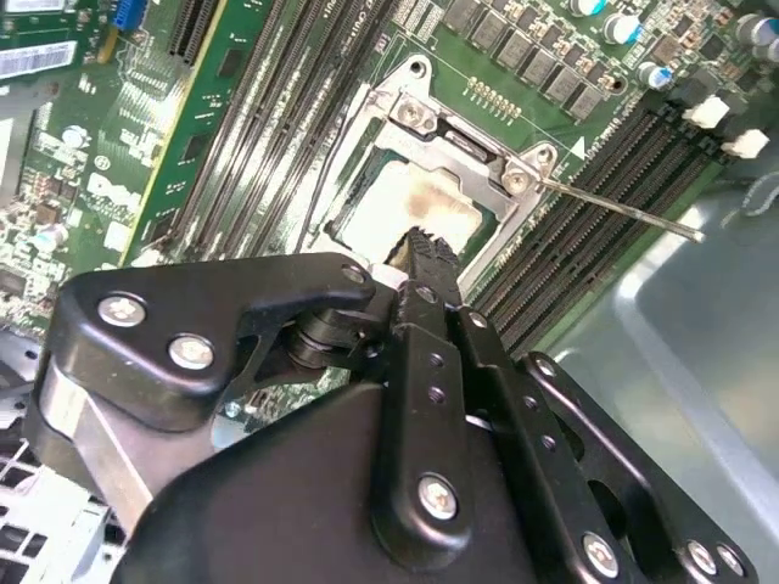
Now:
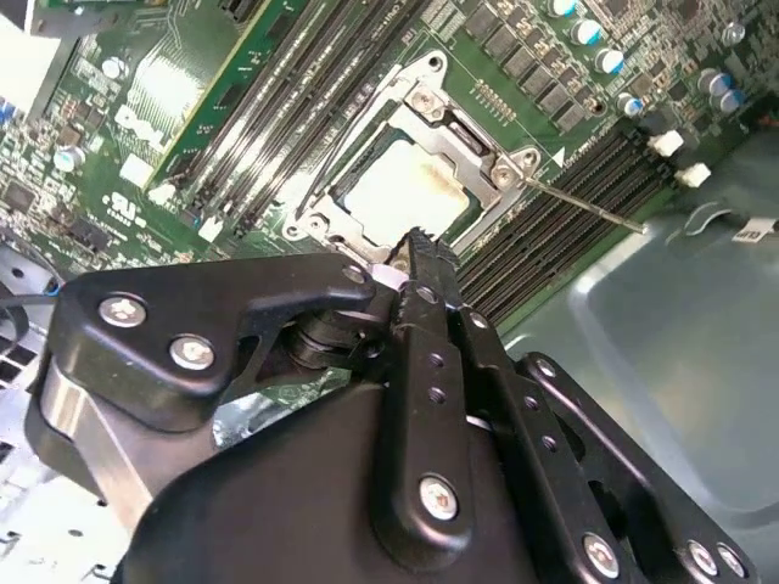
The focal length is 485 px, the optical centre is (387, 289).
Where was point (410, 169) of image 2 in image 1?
[409, 191]
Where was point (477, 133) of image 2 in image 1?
[478, 138]
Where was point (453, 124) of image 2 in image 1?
[449, 133]
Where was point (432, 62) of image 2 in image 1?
[414, 68]
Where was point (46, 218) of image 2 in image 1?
[43, 299]
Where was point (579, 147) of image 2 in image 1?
[601, 133]
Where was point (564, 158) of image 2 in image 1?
[584, 149]
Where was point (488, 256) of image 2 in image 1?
[514, 270]
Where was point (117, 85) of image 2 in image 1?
[83, 154]
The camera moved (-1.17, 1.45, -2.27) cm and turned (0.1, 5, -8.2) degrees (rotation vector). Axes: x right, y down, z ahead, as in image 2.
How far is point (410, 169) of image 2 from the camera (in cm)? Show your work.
In image 1: (409, 191)
Lens distortion: small
Corrected for the turn = (409, 191) rotated by (-0.1, -5, 8.2) degrees = (380, 193)
Disparity in x = 380 - 410 = -30 px
Pixels from centre = 380 - 387 = -7 px
Depth = (focal length × move right - pixels from centre × move ahead) / disparity = (485 × (-1.17) - (-7) × (-2.27)) / (-30) = (-567.45 - 15.89) / (-30) = -583.34 / (-30) = 19.4 cm
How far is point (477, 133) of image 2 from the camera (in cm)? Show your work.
In image 1: (478, 138)
Lens distortion: small
Corrected for the turn = (478, 138) rotated by (-0.1, -5, 8.2) degrees = (455, 152)
Disparity in x = 455 - 477 = -22 px
Pixels from centre = 455 - 387 = 68 px
Depth = (focal length × move right - pixels from centre × move ahead) / disparity = (485 × (-1.17) - 68 × (-2.27)) / (-22) = (-567.45 - (-154.36)) / (-22) = -413.09 / (-22) = 18.8 cm
